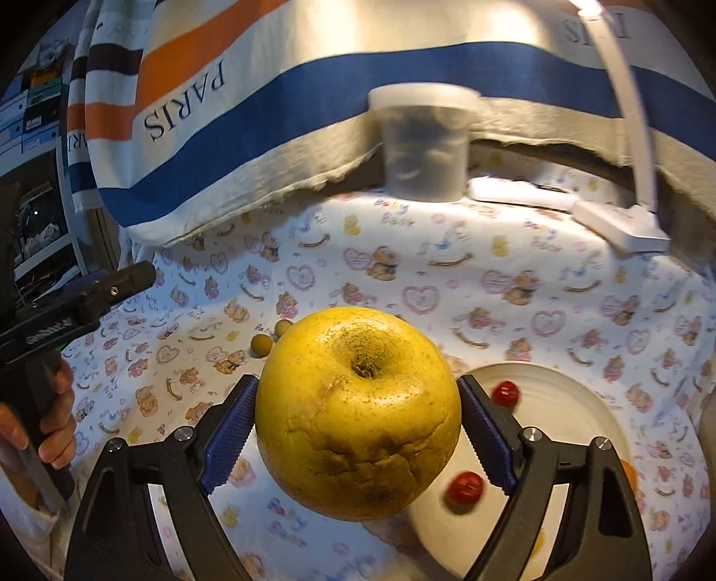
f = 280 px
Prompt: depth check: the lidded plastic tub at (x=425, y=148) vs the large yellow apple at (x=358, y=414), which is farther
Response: the lidded plastic tub

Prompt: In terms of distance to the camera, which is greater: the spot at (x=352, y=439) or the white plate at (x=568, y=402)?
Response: the white plate at (x=568, y=402)

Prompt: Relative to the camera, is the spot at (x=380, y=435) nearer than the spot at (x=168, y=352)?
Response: yes

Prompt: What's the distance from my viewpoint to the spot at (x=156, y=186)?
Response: 248 millimeters

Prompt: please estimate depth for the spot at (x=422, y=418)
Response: 82 millimeters

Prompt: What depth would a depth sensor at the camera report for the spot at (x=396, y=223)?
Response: 228 millimeters

